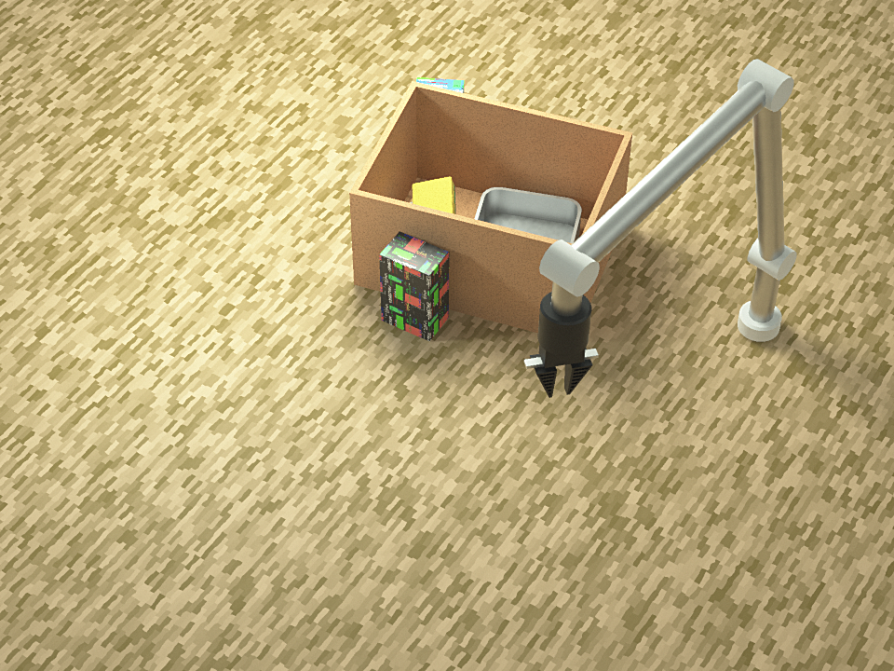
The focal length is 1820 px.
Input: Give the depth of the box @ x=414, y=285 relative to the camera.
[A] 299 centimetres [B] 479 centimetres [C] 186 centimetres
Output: A
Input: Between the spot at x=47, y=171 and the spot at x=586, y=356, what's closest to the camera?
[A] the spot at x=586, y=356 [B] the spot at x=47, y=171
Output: A
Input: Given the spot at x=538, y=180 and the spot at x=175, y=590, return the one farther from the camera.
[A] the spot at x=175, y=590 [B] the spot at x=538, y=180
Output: B
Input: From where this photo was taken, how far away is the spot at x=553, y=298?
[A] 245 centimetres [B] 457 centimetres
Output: A
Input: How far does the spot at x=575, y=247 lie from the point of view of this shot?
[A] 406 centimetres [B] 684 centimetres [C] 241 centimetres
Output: C
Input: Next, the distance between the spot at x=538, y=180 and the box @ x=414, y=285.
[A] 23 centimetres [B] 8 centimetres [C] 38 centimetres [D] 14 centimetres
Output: C
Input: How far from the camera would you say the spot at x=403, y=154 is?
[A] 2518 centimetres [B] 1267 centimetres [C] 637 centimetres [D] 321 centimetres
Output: D
